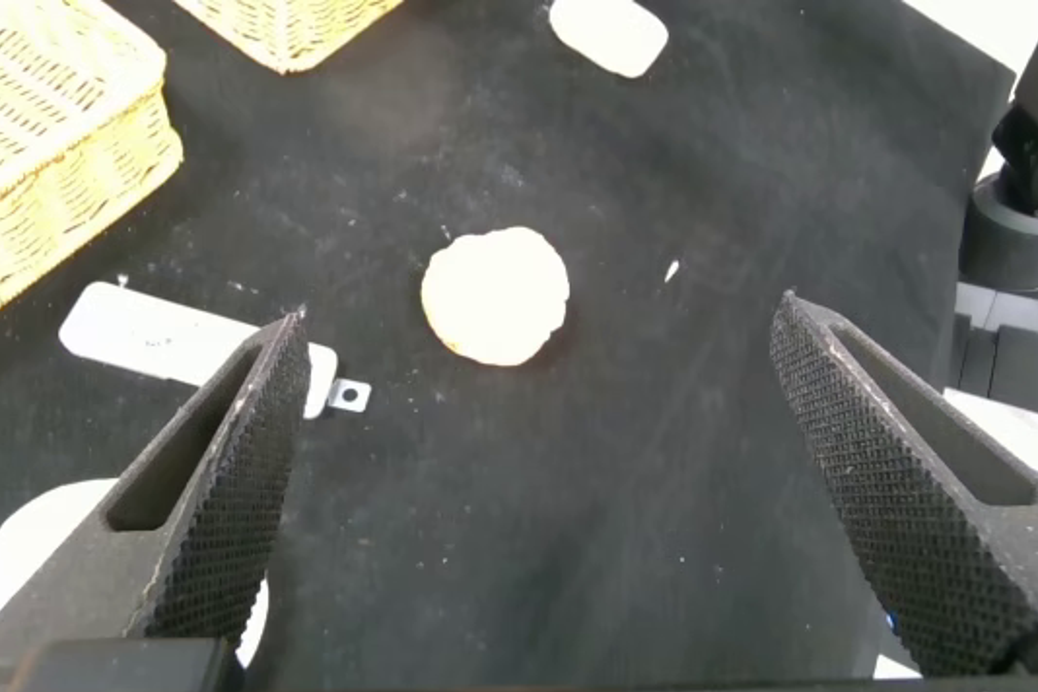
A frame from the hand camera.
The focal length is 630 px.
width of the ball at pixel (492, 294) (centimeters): 7.9
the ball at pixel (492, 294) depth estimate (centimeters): 33.3
